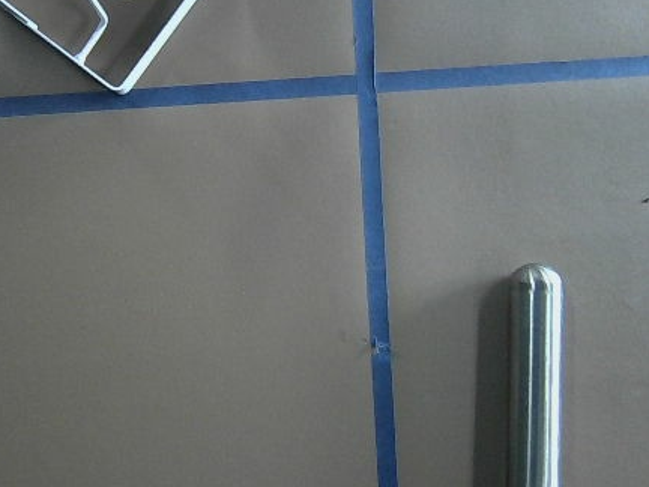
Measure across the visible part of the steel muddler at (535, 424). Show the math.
Real size: about 2.4 cm
Opposite edges: (510, 424), (561, 425)
Size in the image = sqrt((561 - 510)^2 + (425 - 424)^2) = 51 px
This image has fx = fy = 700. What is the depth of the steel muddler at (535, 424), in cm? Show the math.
Depth = focal length * real size / size in the image = 700 * 2.4 / 51 = 32.9 cm
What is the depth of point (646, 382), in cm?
35.0
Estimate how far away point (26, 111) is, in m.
0.351
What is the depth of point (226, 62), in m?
0.349
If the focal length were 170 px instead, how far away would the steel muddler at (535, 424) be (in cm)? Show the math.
Depth = focal length * real size / size in the image = 170 * 2.4 / 51 = 8.0 cm
